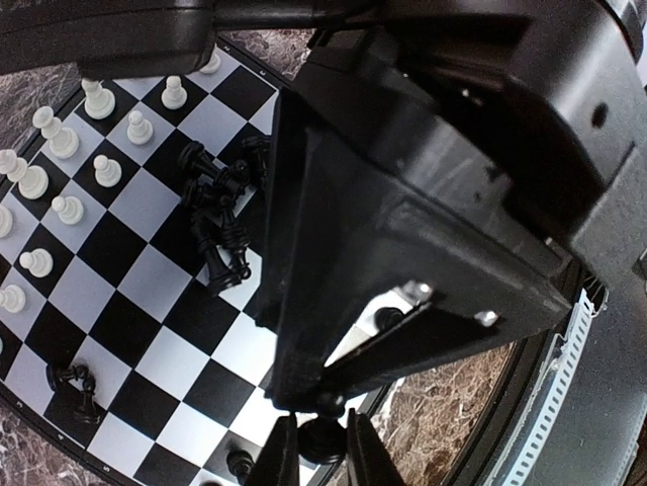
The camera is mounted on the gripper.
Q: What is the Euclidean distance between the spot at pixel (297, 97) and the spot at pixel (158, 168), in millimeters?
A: Around 131 mm, point to point.
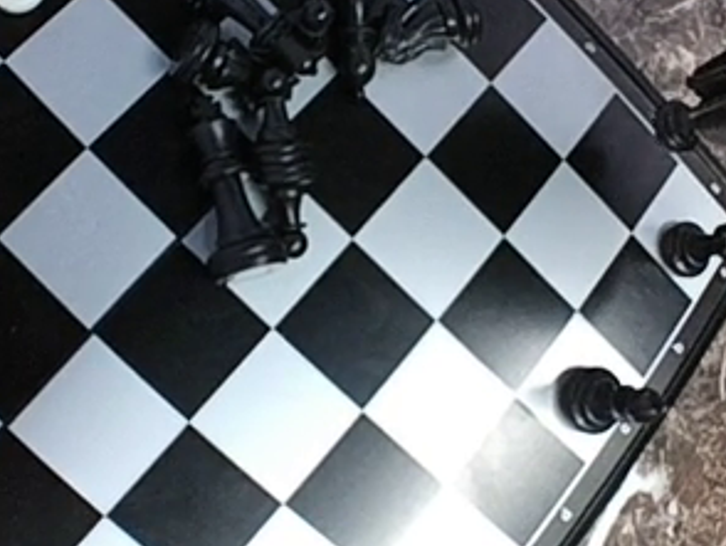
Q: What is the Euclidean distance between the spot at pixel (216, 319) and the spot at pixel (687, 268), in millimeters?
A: Around 142 mm, point to point.
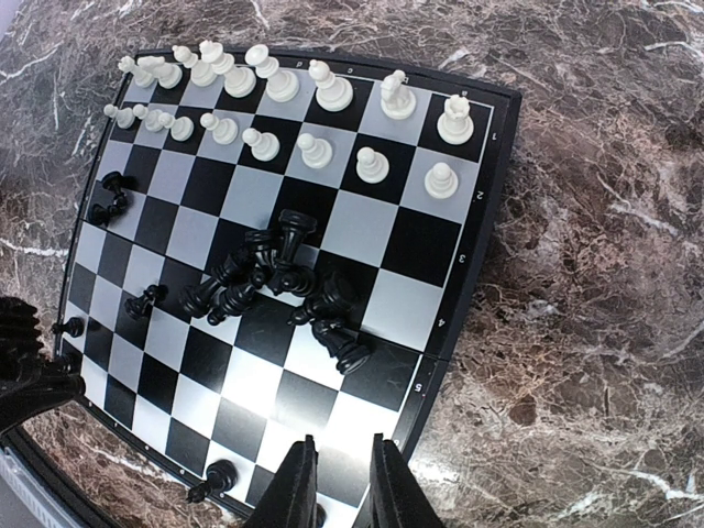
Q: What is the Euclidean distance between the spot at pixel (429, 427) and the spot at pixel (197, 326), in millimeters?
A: Around 141 mm, point to point.
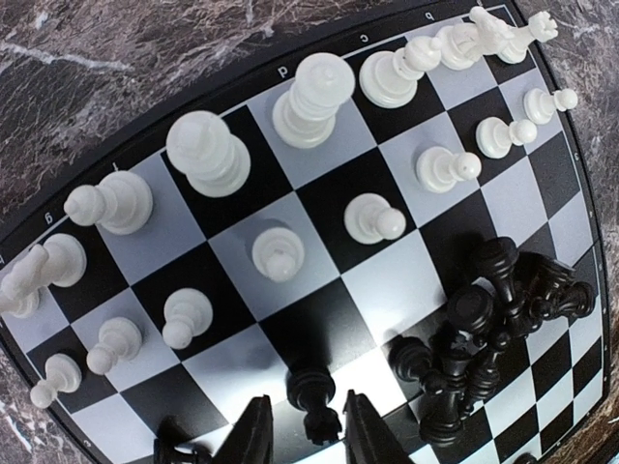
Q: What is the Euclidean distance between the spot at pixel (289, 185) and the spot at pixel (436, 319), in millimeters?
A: Around 74 mm, point to point.
